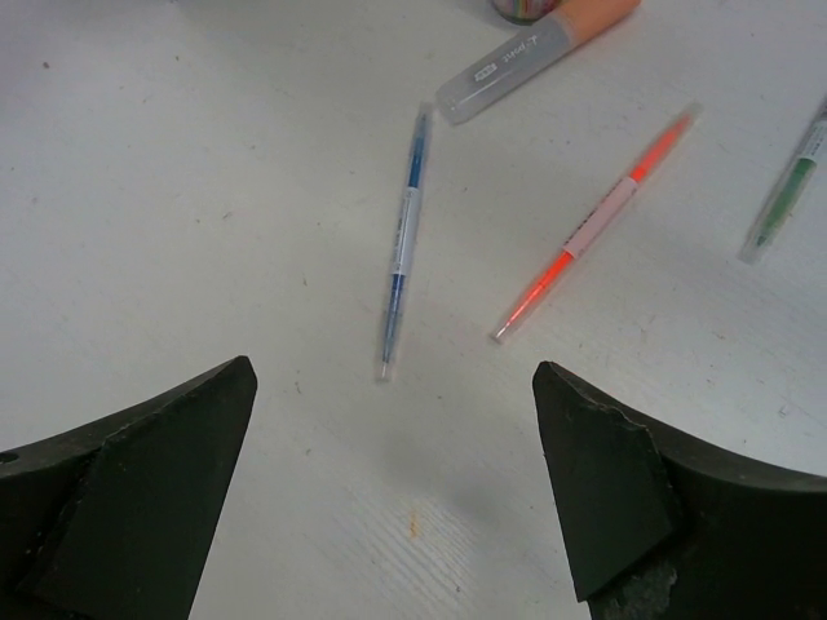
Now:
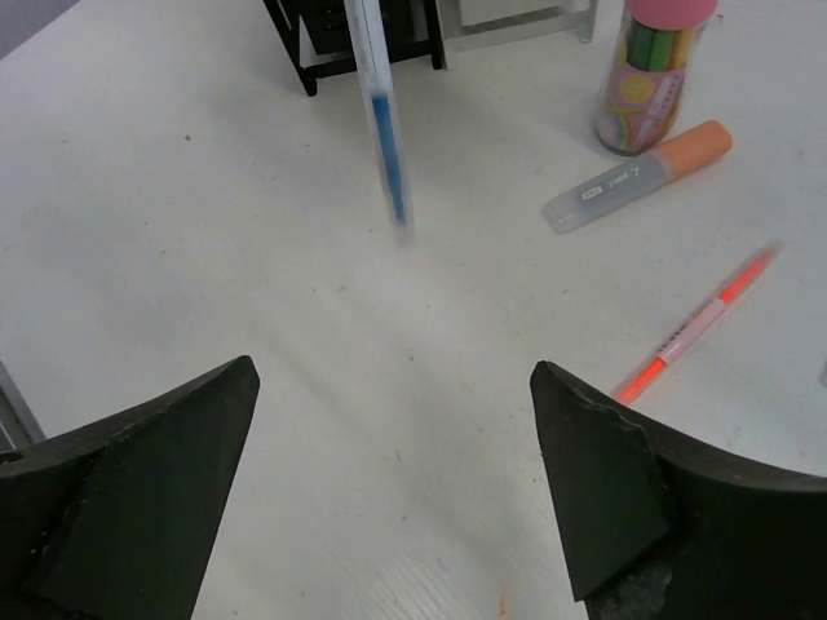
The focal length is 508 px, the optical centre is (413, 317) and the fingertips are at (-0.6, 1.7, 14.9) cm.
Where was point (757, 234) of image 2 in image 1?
[673, 99]
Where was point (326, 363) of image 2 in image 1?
[216, 299]
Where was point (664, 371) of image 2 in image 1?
[573, 265]
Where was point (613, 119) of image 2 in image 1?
out of view
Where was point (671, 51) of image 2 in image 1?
out of view
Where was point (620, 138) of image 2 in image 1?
[516, 4]
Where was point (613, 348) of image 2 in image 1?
[518, 246]
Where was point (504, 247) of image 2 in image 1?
[396, 147]
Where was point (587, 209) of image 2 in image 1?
[483, 92]
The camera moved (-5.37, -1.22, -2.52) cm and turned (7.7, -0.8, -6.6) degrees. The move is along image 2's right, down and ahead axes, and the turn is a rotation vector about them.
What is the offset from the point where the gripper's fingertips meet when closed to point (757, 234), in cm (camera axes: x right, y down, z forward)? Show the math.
In image 1: (673, 99)
Lens distortion: small
Without the rotation = (673, 99) rotated by (-7.7, 0.8, 6.6) degrees = (689, 204)
Disparity in x = 689 - 757 = -68 px
Pixels from centre = 689 - 413 = 276 px
Depth = (focal length × move right - pixels from centre × move ahead) / disparity = (508 × (-5.37) - 276 × (-2.52)) / (-68) = (-2727.96 - (-695.52)) / (-68) = -2032.44 / (-68) = 29.9 cm
Right of the camera ≈ 20.5 cm
Down from the camera ≈ -5.0 cm
From the fingertips = (right, down, depth) - fingertips = (20.5, -5.0, 29.9) - (-0.6, 1.7, 14.9) = (21.1, -6.7, 15.0) cm
Between the fingers? no
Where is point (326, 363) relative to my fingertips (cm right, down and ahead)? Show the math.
In image 1: (216, 299)
Lens distortion: small
Without the rotation = (216, 299) rotated by (-7.7, 0.8, 6.6) degrees = (223, 345)
Disparity in x = 223 - 326 = -103 px
Pixels from centre = 223 - 413 = -190 px
Depth = (focal length × move right - pixels from centre × move ahead) / disparity = (508 × (-5.37) - (-190) × (-2.52)) / (-103) = (-2727.96 - 478.8) / (-103) = -3206.76 / (-103) = 31.1 cm
Right of the camera = (x - centre x) × depth / focal length = (326 - 413) × 31.1 / 508 = -5.3 cm
Down from the camera = (y - centre y) × depth / focal length = (363 - 317) × 31.1 / 508 = 2.8 cm
From the fingertips = (right, down, depth) - fingertips = (-5.3, 2.8, 31.1) - (-0.6, 1.7, 14.9) = (-4.7, 1.1, 16.2) cm
Between the fingers? no
